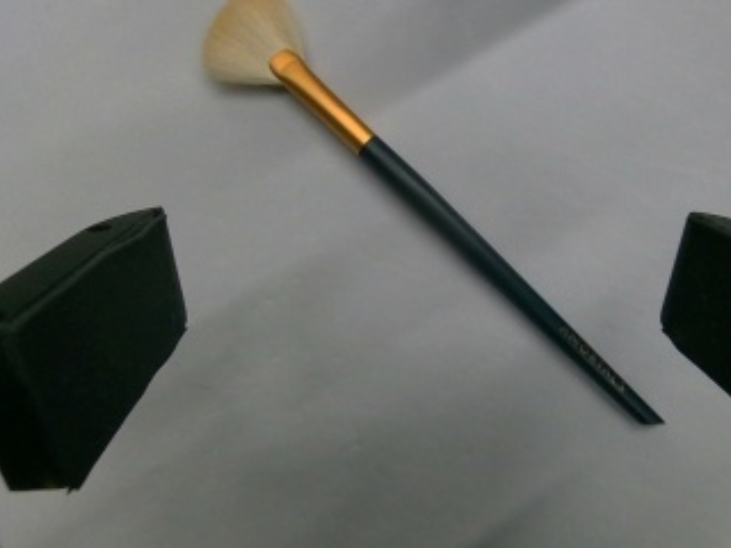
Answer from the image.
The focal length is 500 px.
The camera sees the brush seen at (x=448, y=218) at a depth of 13.5 centimetres.
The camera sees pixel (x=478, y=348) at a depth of 13.2 centimetres.
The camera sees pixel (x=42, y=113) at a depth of 13.8 centimetres.
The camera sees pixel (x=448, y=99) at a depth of 14.1 centimetres.
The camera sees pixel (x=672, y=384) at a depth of 13.2 centimetres.
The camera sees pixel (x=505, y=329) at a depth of 13.3 centimetres.
